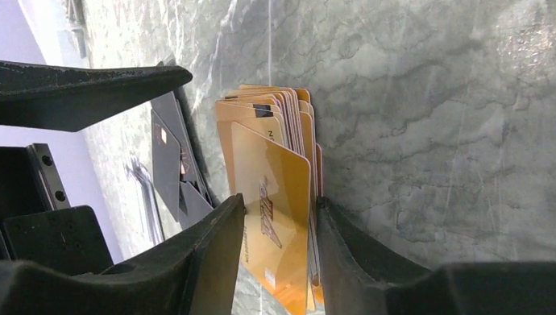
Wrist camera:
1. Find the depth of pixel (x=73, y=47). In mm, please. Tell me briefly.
The distance between the lens and pixel (x=73, y=47) is 460 mm.
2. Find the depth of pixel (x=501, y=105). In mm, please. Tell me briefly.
The distance between the lens and pixel (x=501, y=105) is 84 mm.
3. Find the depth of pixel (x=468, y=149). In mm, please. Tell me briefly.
The distance between the lens and pixel (x=468, y=149) is 93 mm.
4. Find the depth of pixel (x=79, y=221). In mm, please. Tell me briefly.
The distance between the lens and pixel (x=79, y=221) is 180 mm.
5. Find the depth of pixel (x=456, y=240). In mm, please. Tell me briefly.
The distance between the lens and pixel (x=456, y=240) is 104 mm.
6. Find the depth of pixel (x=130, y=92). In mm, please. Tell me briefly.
The distance between the lens and pixel (x=130, y=92) is 170 mm.
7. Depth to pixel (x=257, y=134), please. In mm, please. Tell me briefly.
From the viewpoint of this photo, pixel (x=257, y=134) is 147 mm away.
